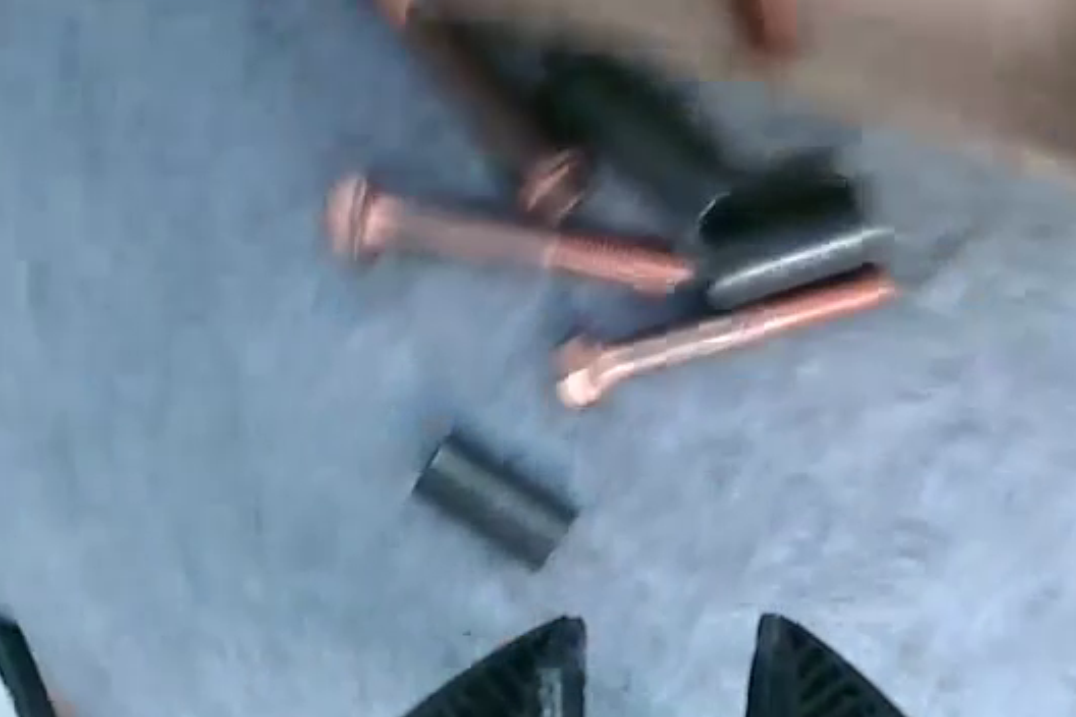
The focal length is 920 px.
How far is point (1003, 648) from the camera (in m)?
0.228
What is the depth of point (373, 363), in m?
0.207
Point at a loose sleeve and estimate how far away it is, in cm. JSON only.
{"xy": [490, 495], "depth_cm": 20.2}
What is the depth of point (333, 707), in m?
0.238
